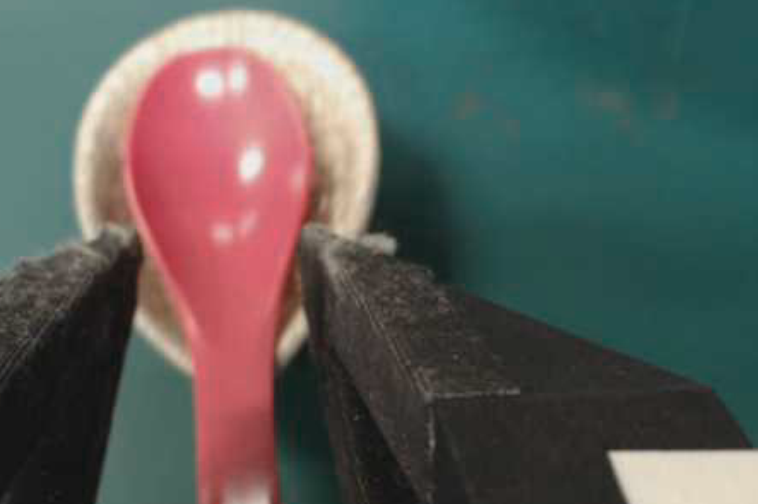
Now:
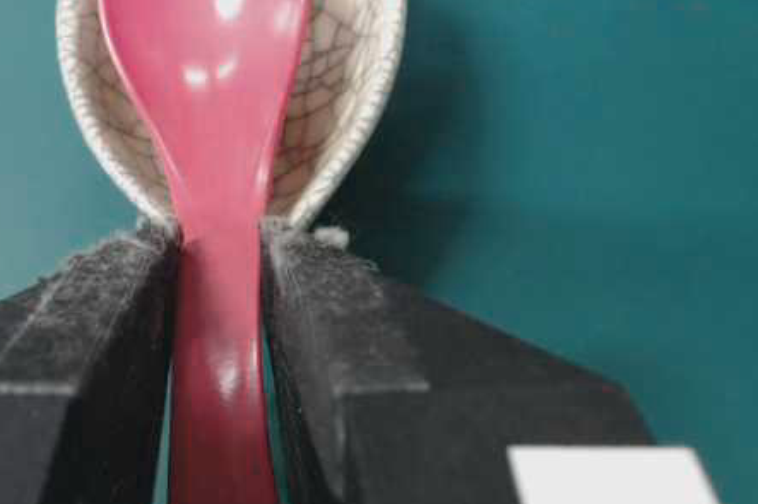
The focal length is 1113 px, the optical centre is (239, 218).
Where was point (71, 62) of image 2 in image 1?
[88, 207]
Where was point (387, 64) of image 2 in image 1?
[362, 206]
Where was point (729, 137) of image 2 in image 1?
[673, 258]
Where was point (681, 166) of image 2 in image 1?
[631, 286]
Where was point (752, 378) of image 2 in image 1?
hidden
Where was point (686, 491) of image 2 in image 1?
on the gripper
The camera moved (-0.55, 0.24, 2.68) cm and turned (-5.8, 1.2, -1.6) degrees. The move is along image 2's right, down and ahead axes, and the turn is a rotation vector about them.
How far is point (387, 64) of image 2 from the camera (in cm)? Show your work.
Match in image 1: (362, 206)
Lens distortion: small
With the camera's turn undone = (362, 206) rotated by (5.8, -1.2, 1.6) degrees = (341, 96)
Disparity in x = 341 − 387 = -46 px
Pixels from centre = 341 − 239 = 102 px
Depth = (focal length × move right − pixels from centre × move ahead) / disparity = (1113 × (-0.55) − 102 × 2.68) / (-46) = (-612.15 − 273.36) / (-46) = -885.51 / (-46) = 19.3 cm
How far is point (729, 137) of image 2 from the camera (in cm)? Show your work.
Match in image 1: (673, 258)
Lens distortion: small
With the camera's turn undone = (673, 258) rotated by (5.8, -1.2, 1.6) degrees = (647, 157)
Disparity in x = 647 − 729 = -82 px
Pixels from centre = 647 − 239 = 408 px
Depth = (focal length × move right − pixels from centre × move ahead) / disparity = (1113 × (-0.55) − 408 × 2.68) / (-82) = (-612.15 − 1093.44) / (-82) = -1705.59 / (-82) = 20.8 cm
